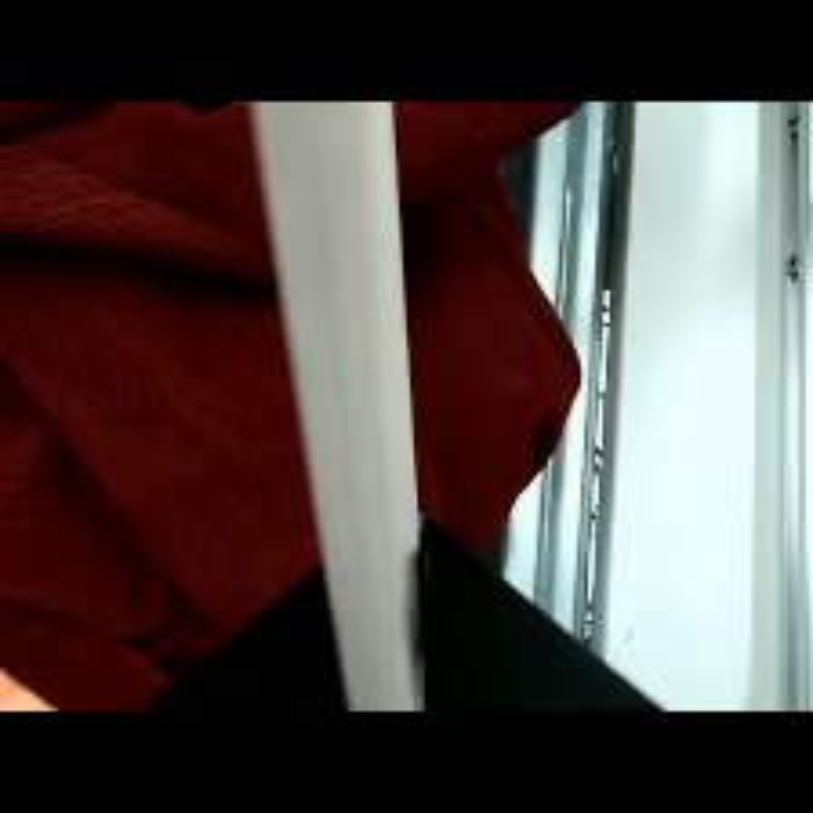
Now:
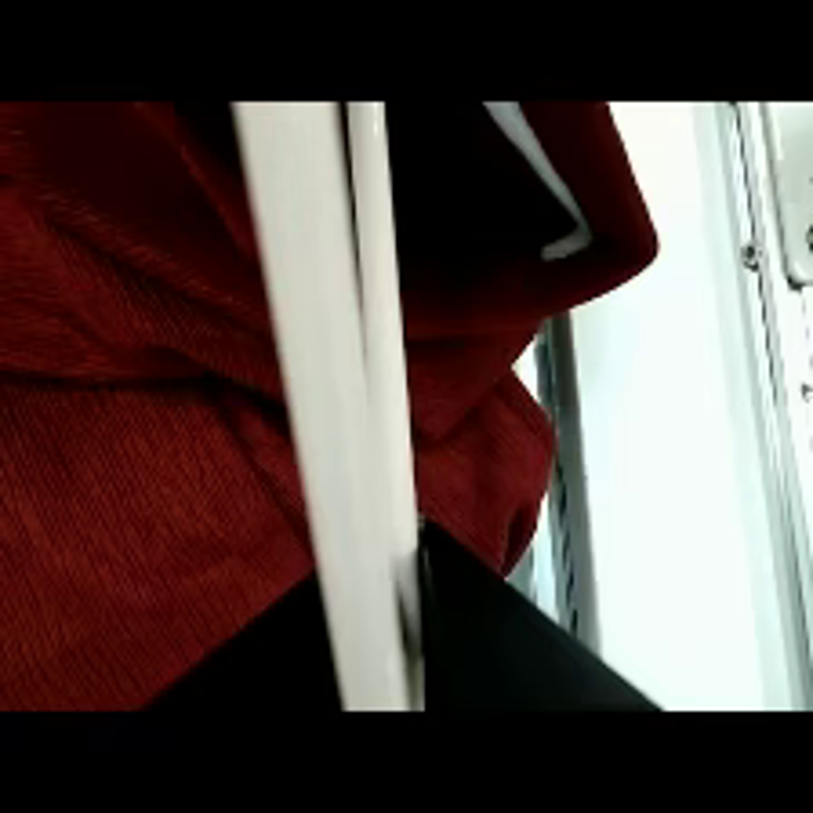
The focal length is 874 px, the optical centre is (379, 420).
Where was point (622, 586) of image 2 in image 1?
[635, 525]
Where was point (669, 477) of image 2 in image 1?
[691, 442]
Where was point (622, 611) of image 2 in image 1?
[632, 547]
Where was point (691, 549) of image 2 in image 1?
[702, 507]
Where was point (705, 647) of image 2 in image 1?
[704, 592]
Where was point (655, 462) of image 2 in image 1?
[679, 427]
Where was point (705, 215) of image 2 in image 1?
[754, 229]
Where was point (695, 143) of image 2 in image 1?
[752, 167]
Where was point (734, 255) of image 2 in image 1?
[776, 265]
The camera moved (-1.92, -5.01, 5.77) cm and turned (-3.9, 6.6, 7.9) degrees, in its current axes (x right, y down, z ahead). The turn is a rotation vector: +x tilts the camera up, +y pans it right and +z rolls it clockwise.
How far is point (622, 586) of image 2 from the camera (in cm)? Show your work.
In image 1: (635, 525)
Lens distortion: small
Corrected for the turn = (635, 525) rotated by (3.9, -6.6, -7.9) degrees = (536, 435)
Shift in y = 435 - 586 = -151 px
Pixels from centre = 435 - 420 = 15 px
Depth = (focal length * move down - pixels from centre * move ahead) / shift = (874 * (-5.01) - 15 * 5.77) / (-151) = (-4378.74 - 86.55) / (-151) = -4465.29 / (-151) = 29.6 cm
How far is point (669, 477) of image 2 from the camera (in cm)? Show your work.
In image 1: (691, 442)
Lens distortion: small
Corrected for the turn = (691, 442) rotated by (3.9, -6.6, -7.9) degrees = (578, 348)
Shift in y = 348 - 477 = -129 px
Pixels from centre = 348 - 420 = -72 px
Depth = (focal length * move down - pixels from centre * move ahead) / shift = (874 * (-5.01) - (-72) * 5.77) / (-129) = (-4378.74 - (-415.44)) / (-129) = -3963.3 / (-129) = 30.7 cm
